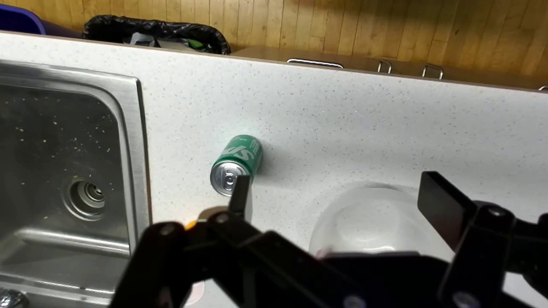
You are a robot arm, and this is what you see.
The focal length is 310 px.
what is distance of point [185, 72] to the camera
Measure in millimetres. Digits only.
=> 465
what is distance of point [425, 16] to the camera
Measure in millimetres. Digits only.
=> 1208
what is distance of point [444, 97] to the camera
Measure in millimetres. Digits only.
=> 444
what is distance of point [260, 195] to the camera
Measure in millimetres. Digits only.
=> 529
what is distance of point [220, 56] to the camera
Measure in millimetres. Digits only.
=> 453
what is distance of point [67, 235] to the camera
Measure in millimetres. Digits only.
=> 745
